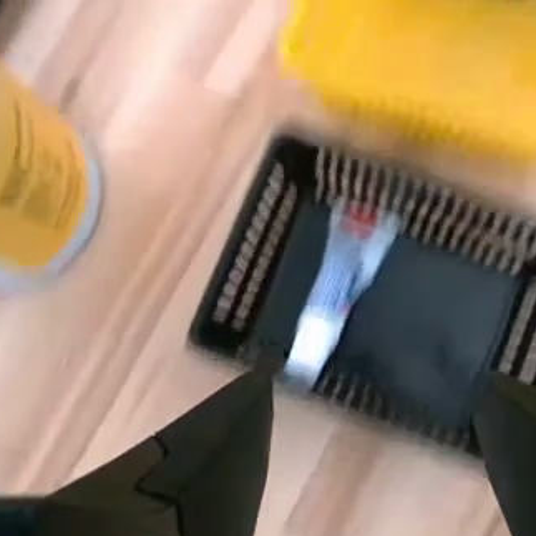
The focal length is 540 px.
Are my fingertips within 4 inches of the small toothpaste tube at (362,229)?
No
